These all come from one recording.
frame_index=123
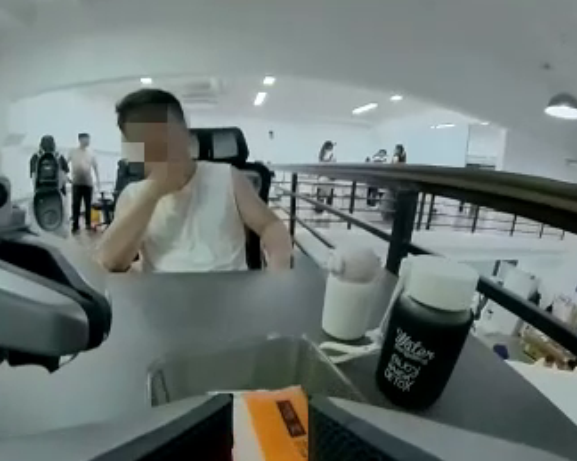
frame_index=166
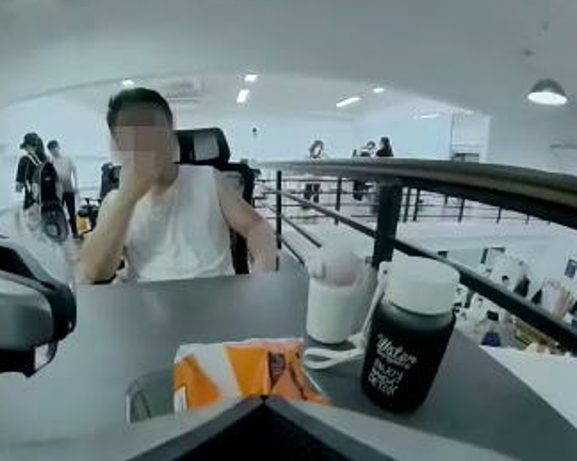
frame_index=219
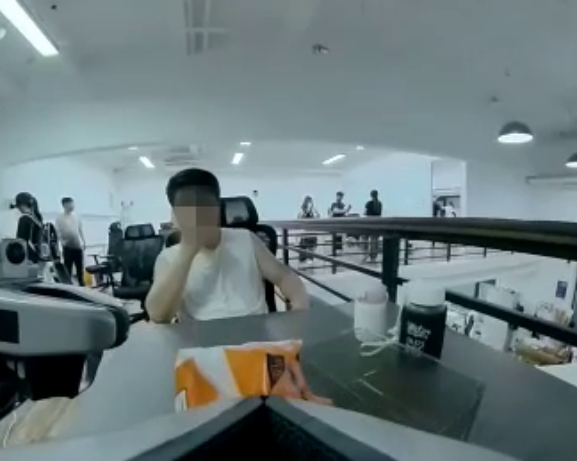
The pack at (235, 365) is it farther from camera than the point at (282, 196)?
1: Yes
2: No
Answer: 2
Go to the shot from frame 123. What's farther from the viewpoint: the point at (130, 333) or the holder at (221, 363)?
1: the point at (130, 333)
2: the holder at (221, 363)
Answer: 1
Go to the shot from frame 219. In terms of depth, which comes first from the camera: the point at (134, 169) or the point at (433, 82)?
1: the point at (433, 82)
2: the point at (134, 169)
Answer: 1
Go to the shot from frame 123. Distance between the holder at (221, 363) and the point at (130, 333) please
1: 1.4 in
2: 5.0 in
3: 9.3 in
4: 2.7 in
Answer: 3
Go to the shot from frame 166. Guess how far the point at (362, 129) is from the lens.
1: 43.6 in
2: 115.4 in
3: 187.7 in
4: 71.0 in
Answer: 3
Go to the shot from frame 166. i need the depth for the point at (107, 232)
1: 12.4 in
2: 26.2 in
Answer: 2
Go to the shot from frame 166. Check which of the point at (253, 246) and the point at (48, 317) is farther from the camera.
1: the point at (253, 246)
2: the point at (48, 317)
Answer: 1
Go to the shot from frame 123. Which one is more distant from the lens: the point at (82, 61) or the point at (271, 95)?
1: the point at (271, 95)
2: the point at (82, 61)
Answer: 1
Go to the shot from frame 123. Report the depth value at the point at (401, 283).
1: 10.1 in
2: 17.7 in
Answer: 1
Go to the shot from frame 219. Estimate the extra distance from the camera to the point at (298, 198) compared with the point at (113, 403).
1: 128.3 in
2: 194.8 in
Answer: 2
